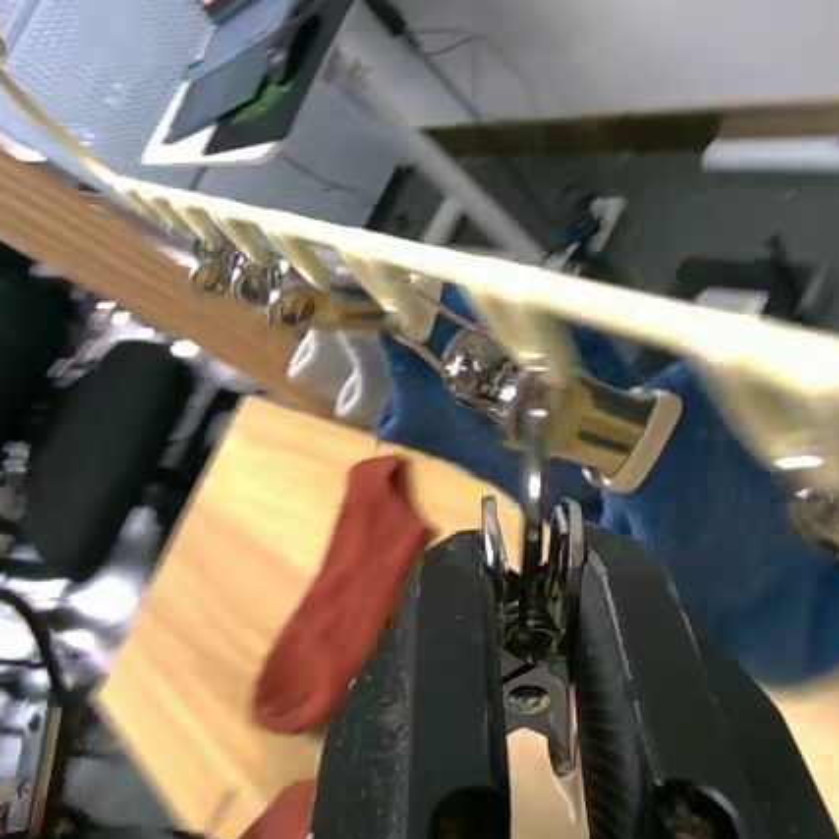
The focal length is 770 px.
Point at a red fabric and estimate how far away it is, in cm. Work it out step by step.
Location: (327, 639)
Edges: (290, 731), (406, 466)
Apparent size = √((406 - 290)² + (731 - 466)²) = 289 px
Real size ≈ 18.3 cm
Distance = focal length · real size / apparent size = 770 · 18.3 / 289 = 48.8 cm
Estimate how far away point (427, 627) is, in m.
0.074
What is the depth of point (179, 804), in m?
0.531
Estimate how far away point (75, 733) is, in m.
0.247
